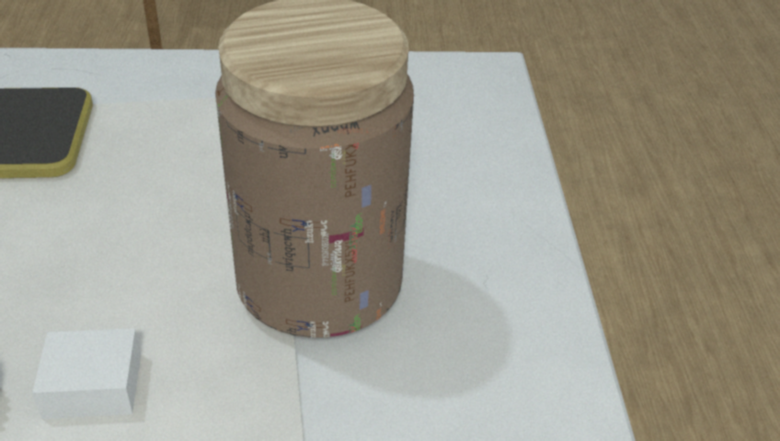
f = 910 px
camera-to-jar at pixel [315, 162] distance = 11.6 in
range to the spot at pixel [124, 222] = 16.1 in
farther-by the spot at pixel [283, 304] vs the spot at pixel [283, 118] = 2.1 in
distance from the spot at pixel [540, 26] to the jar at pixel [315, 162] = 88.5 in
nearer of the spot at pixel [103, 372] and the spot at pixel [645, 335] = The spot at pixel [103, 372]
